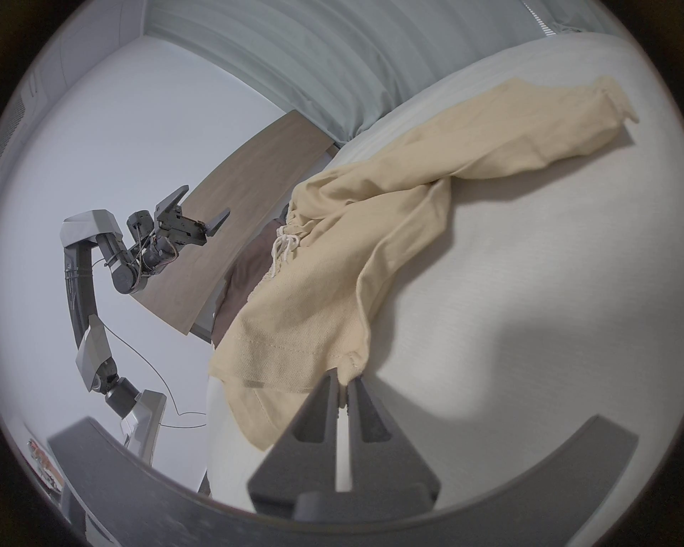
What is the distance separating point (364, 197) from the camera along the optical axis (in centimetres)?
16.6

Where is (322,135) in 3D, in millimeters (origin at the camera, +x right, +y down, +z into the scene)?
(-136, -980, 1112)

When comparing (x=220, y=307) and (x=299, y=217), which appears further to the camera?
(x=220, y=307)

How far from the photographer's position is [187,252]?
0.710 meters

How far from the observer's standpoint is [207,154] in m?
0.798

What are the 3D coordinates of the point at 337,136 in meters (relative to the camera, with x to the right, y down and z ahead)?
(-0.030, -0.966, 1.119)

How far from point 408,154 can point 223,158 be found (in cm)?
119.0

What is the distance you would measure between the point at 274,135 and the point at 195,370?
1383mm

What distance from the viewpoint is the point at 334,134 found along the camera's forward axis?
110.6 centimetres

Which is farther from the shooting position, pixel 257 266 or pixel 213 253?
pixel 213 253

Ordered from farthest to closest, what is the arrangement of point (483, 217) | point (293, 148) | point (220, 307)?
point (293, 148) > point (220, 307) > point (483, 217)

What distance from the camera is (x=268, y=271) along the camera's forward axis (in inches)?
14.02

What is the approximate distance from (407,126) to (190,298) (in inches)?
40.04

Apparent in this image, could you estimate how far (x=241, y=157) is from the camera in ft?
2.784

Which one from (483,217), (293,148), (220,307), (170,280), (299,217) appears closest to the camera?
(483,217)

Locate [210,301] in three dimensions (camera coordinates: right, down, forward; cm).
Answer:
(-62.3, 13.0, 75.8)

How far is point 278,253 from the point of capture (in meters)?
0.331

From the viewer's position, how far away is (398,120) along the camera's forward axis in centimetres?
43.6

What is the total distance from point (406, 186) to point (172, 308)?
100.4 cm

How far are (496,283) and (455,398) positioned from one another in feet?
0.162

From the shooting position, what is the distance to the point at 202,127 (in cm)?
76.6

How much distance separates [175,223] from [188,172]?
857 mm
